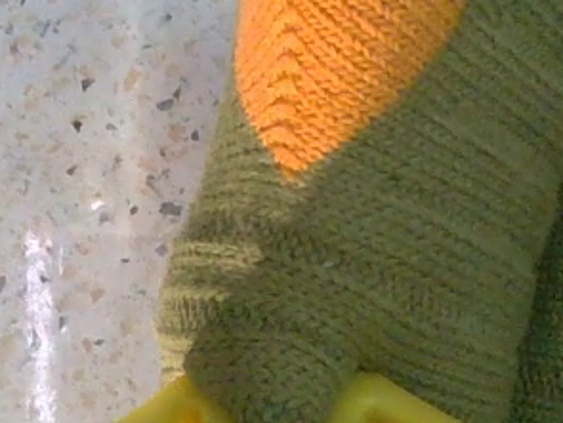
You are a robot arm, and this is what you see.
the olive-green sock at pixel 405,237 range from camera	9.5 cm.
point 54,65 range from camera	14.4 cm.
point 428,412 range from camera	8.3 cm.
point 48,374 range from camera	13.0 cm.
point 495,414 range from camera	10.4 cm.
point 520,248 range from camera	10.6 cm.
